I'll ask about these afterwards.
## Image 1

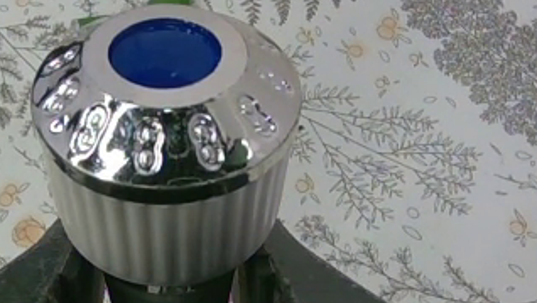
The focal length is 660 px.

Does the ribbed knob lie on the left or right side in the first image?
Left.

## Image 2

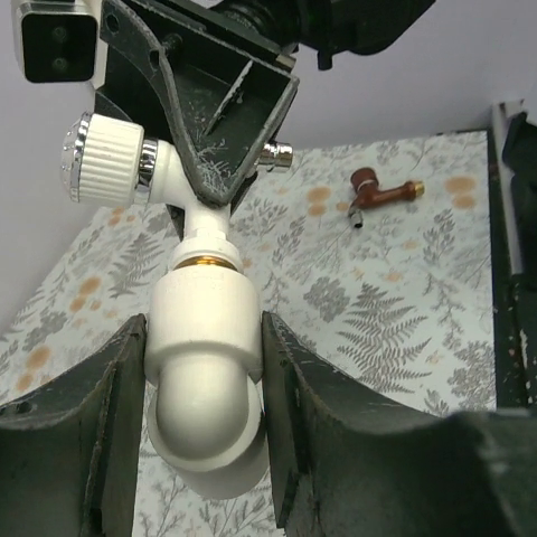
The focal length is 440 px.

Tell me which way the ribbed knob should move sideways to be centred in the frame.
Right.

